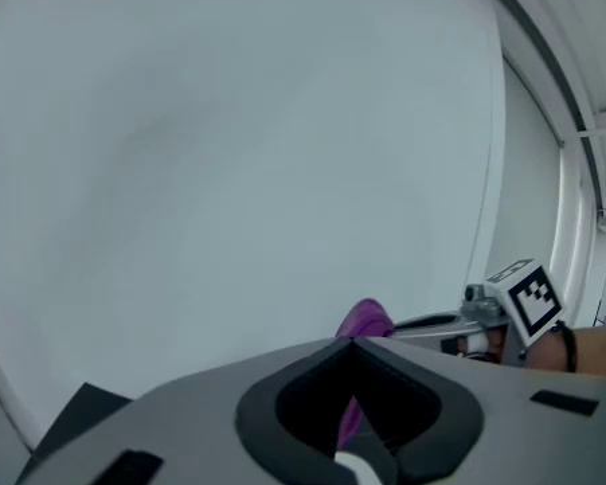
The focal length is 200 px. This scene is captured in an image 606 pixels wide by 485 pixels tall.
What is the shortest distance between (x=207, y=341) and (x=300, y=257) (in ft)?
0.76

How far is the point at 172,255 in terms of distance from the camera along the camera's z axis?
1.062 ft

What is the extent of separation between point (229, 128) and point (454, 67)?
2.069 feet

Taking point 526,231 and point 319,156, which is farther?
point 526,231

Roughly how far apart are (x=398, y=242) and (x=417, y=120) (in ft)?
0.95

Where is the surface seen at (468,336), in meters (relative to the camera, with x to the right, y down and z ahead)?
(0.153, 0.093, 0.143)

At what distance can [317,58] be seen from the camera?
31.6 centimetres

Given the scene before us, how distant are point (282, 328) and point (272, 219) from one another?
0.657ft

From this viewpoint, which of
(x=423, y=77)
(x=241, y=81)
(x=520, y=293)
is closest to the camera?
(x=520, y=293)

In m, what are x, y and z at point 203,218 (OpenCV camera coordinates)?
(-0.162, -0.038, 0.326)

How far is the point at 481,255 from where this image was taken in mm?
464

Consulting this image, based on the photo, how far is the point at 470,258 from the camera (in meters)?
0.46

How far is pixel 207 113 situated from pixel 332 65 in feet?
0.82

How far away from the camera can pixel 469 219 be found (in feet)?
1.43

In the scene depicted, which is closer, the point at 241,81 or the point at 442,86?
the point at 241,81

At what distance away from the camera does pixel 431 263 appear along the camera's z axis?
0.42m

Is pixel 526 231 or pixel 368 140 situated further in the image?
pixel 526 231

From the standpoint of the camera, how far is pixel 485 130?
16.27 inches

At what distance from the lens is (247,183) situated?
331 mm

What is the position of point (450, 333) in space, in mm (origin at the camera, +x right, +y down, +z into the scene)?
(138, 91, 152)

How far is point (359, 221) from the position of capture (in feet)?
1.23

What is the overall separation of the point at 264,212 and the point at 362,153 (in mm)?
213

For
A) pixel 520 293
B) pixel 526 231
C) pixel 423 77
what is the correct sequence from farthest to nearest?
1. pixel 526 231
2. pixel 423 77
3. pixel 520 293
